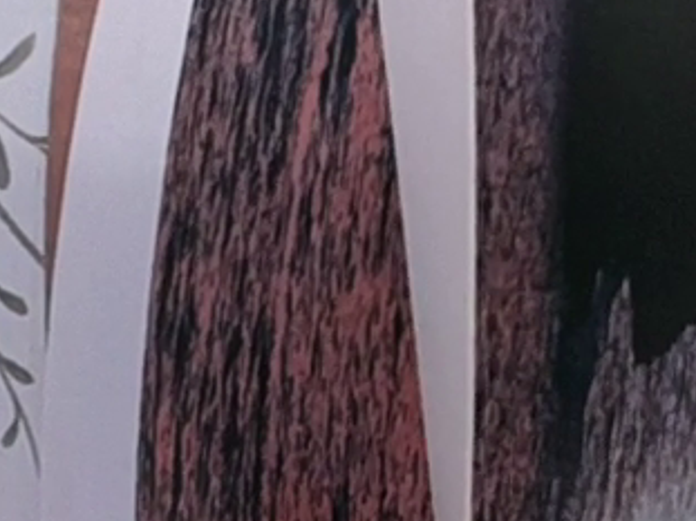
Prompt: I'm wondering how far the point at (153, 110) is from the point at (542, 48). Give it in centimeters. A rough figure will do.
Response: 6 cm.

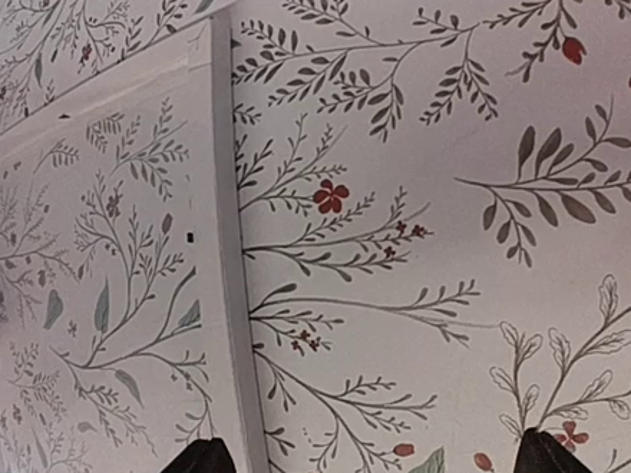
Prompt: I'm wondering how far the point at (478, 10) is from the point at (260, 177). Give it in centimeters. A rough figure will do.
Response: 11 cm.

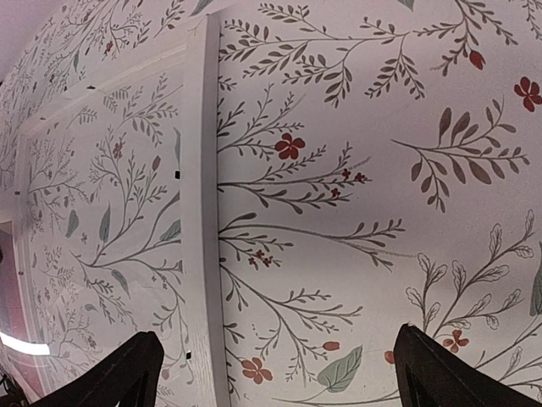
Prompt: I'm wondering how far the point at (185, 273) is from the point at (204, 149). Give it in centimeters. A rough figure will do.
Response: 7 cm.

